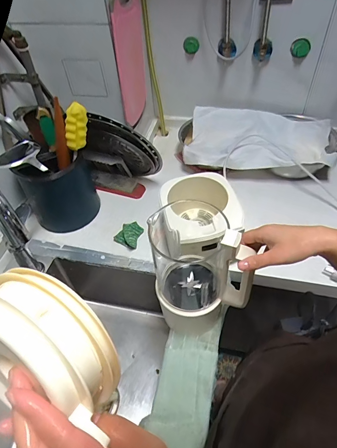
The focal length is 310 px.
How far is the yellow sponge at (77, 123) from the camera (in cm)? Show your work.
Endpoints: (76, 101), (76, 151)
Real span ≈ 11.3 cm
Apparent span = 151 - 101 = 50 px
Distance from the camera = focal length · real span / apparent span = 310 · 11.3 / 50 = 70.1 cm
